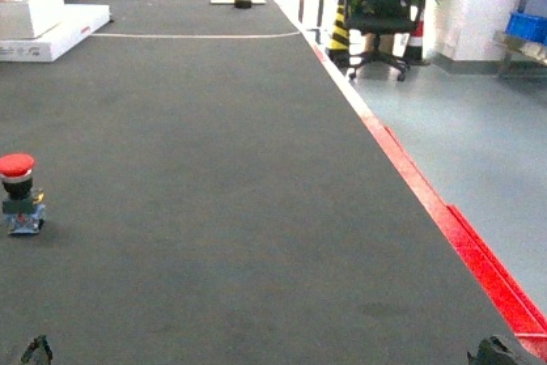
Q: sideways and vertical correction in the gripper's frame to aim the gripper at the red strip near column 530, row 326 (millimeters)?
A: 255 mm right / 214 mm down
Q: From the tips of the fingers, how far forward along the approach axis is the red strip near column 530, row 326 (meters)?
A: Approximately 0.266 m
